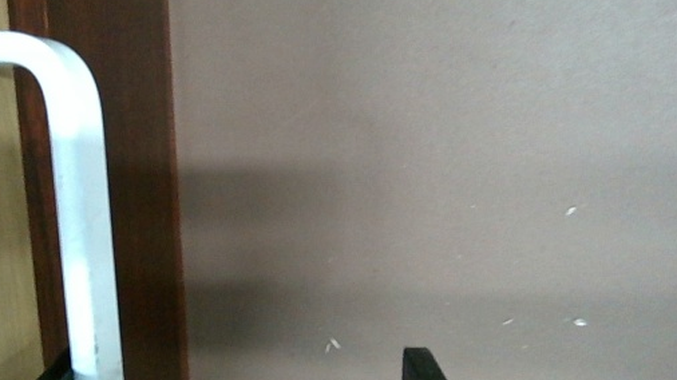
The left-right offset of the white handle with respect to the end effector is 0.042 m left.
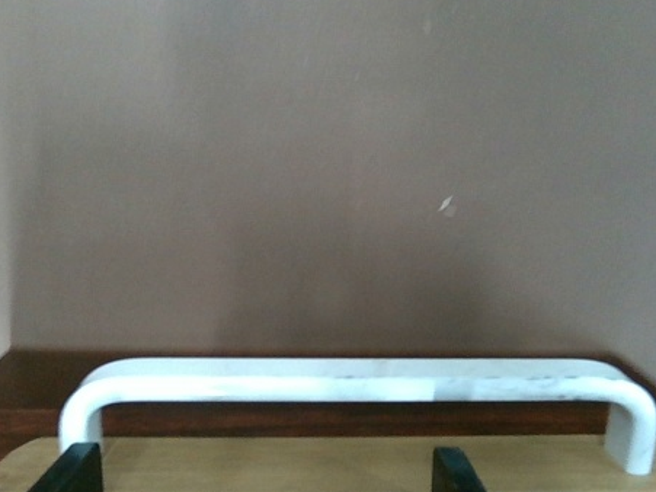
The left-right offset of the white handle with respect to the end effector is 0.010 m right.
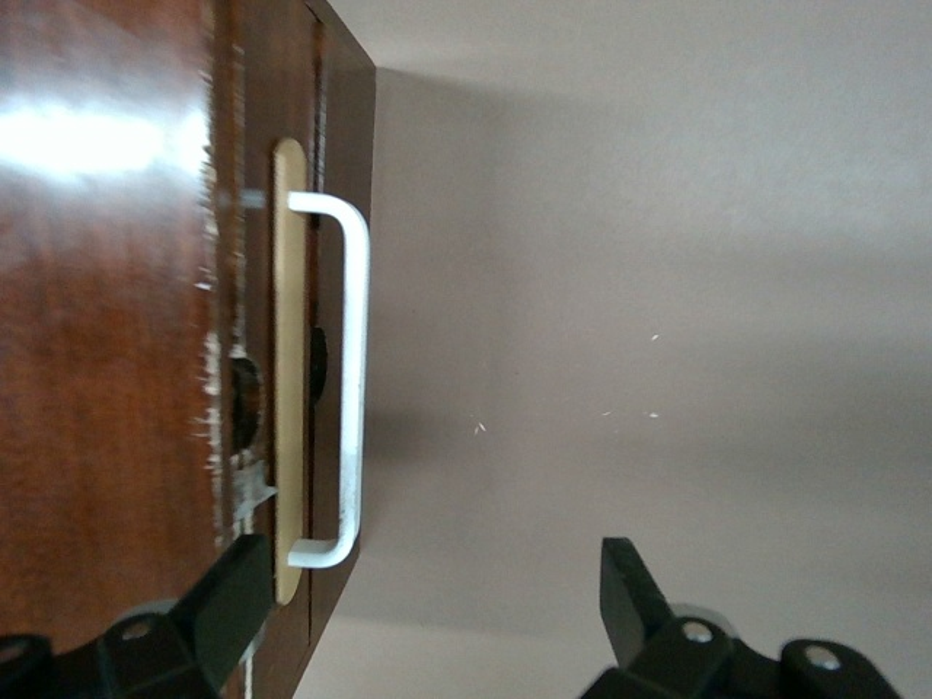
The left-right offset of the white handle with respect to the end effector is 0.063 m left.
